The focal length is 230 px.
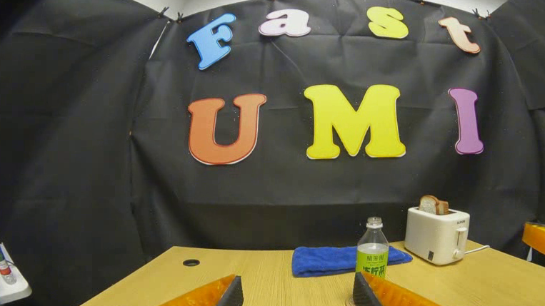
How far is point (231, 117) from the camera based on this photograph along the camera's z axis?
0.829 metres

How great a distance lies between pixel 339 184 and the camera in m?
0.688

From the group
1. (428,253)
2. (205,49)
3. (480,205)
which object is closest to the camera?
(428,253)

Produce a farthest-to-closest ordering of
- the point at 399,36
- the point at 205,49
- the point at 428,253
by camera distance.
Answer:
the point at 205,49
the point at 399,36
the point at 428,253

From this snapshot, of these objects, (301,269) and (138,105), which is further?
(138,105)

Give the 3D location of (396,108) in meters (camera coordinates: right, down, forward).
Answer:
(0.423, -0.190, 0.705)

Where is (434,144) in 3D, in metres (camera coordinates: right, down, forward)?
(0.549, -0.054, 0.642)

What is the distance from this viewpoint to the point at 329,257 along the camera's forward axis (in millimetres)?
526

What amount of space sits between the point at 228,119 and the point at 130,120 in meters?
0.451

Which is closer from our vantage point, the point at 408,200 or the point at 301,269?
the point at 301,269

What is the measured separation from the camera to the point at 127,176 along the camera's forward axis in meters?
0.780

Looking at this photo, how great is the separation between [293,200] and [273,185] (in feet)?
0.271

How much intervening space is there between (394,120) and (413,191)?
0.921ft

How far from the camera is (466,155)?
1.997 ft

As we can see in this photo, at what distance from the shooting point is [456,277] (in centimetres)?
33.5

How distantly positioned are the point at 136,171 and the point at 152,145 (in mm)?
140

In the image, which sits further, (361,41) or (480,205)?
(361,41)

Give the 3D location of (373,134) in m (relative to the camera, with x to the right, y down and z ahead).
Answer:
(0.332, -0.078, 0.702)

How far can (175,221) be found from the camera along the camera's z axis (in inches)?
30.54

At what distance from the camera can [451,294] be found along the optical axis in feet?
0.895

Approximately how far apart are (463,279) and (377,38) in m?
1.009

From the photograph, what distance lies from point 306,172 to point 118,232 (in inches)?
29.17

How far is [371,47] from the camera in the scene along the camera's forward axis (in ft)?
2.555
